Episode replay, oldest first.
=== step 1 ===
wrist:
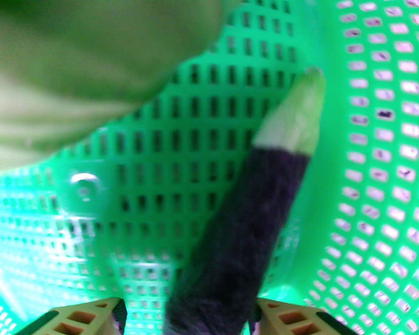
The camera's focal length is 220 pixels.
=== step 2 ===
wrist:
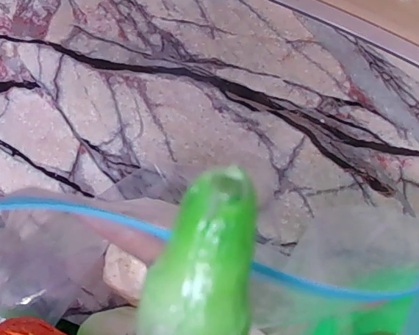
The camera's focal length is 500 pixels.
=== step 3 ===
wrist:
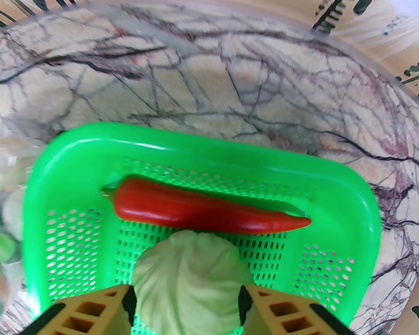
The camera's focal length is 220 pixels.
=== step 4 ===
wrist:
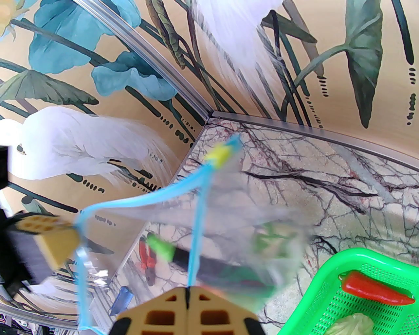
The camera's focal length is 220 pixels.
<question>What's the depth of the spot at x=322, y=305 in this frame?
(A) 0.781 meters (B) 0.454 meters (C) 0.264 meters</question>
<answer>(C) 0.264 meters</answer>
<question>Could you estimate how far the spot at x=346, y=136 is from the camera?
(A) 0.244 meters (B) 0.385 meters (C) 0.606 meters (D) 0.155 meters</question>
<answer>(B) 0.385 meters</answer>
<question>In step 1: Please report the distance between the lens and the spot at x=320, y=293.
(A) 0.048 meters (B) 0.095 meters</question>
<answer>(B) 0.095 meters</answer>
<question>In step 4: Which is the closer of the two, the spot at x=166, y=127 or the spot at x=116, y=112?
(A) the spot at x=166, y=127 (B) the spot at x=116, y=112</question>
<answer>(B) the spot at x=116, y=112</answer>
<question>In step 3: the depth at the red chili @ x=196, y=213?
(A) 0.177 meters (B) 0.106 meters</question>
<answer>(A) 0.177 meters</answer>
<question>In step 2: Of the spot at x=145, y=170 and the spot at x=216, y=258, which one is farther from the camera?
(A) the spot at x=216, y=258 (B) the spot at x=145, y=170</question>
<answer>(B) the spot at x=145, y=170</answer>
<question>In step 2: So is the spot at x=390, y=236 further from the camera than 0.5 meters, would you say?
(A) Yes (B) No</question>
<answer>(B) No</answer>
